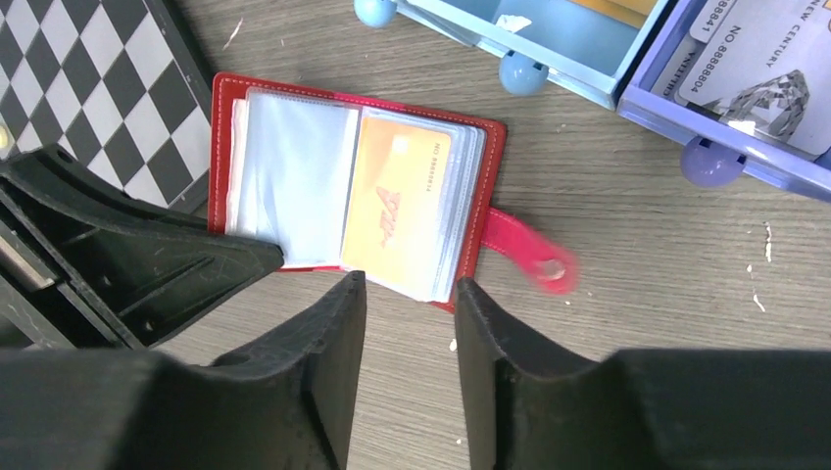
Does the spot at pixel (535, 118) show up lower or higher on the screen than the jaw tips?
The spot at pixel (535, 118) is higher in the picture.
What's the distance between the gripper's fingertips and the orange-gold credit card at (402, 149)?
9.2 centimetres.
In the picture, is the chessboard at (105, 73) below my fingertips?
No.
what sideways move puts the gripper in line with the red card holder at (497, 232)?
It's 4.4 centimetres right.
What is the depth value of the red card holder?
Maybe 21.8 centimetres.
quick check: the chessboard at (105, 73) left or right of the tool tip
I'm going with left.
